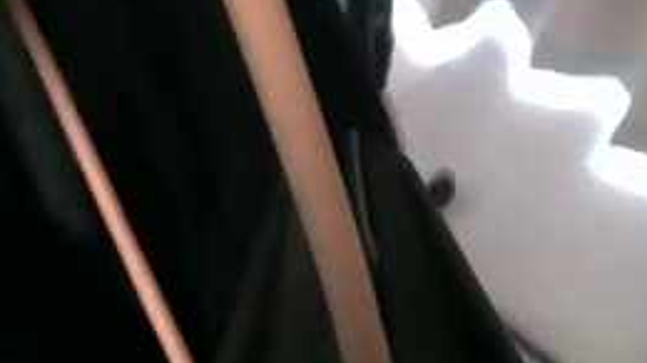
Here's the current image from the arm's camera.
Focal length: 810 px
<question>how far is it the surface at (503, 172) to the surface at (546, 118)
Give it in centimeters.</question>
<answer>I get 12 cm.</answer>
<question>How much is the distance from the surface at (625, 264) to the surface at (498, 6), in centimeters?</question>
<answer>45 cm</answer>
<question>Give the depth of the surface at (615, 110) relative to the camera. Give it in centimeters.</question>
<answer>Somewhere near 123 cm.</answer>
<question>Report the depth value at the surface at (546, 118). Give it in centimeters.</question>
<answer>Close to 127 cm.</answer>
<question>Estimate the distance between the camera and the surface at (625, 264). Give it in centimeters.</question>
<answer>That's 117 cm.</answer>
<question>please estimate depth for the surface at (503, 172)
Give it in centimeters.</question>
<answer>Maybe 124 cm.</answer>
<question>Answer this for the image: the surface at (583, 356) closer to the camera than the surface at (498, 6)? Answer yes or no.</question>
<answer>Yes</answer>
